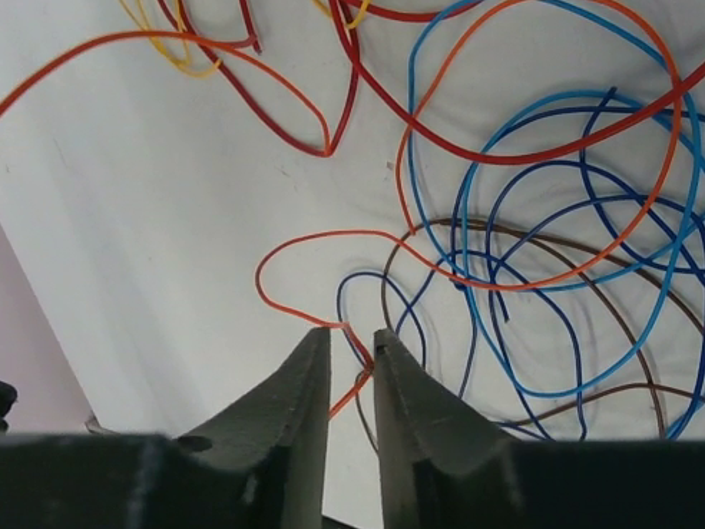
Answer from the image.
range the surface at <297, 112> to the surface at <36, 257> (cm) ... 46.3
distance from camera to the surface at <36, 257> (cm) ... 60.5
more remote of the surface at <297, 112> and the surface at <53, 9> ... surface at <53, 9>
